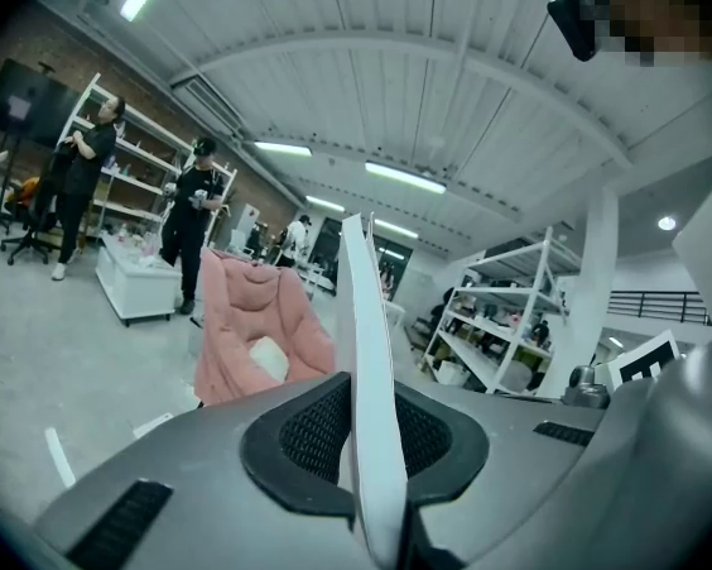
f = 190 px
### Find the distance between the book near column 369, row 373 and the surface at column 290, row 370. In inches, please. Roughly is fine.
36

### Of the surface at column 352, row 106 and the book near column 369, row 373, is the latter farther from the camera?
no

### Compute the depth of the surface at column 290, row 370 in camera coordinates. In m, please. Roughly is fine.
0.87

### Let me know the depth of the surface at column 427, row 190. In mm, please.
3086

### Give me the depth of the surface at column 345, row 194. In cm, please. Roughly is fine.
478

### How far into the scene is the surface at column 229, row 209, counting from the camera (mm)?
3670

